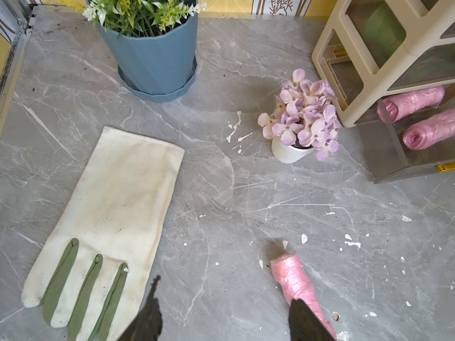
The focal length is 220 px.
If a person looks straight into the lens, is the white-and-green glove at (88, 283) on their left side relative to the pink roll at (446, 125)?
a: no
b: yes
a: no
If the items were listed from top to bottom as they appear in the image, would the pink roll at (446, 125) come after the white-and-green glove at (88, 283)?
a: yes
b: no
b: no
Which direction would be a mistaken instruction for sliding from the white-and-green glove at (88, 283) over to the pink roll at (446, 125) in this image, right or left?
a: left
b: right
a: left
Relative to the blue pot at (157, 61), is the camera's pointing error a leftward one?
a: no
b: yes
a: no
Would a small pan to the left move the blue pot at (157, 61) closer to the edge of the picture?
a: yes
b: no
b: no
